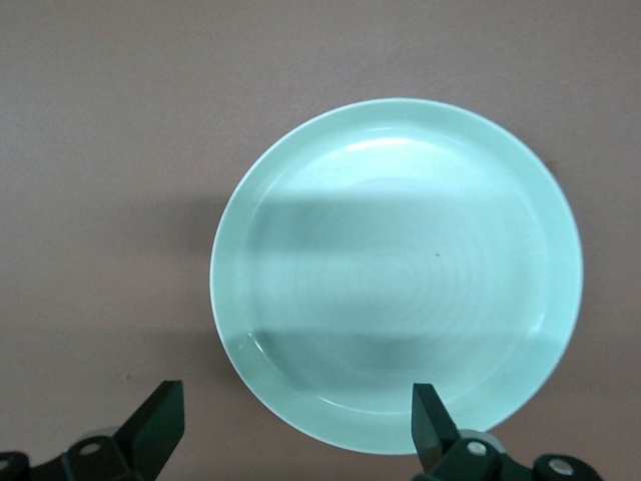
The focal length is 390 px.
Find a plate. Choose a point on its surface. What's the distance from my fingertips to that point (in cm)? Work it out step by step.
Where the fingertips would meet: at (299, 391), depth ≈ 16.4 cm
Plate: at (397, 246), depth ≈ 20.7 cm
Forward = object depth - fingertip depth = 20.7 - 16.4 = 4.3 cm
Right of the fingertips ≈ 4.9 cm
Down from the fingertips ≈ -6.2 cm
Total distance = √(forward² + right² + down²) = √(4.3² + 4.9² + (-6.2)²) = 9.0 cm
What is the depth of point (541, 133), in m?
0.195
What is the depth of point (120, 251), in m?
0.216
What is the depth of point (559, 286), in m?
0.198
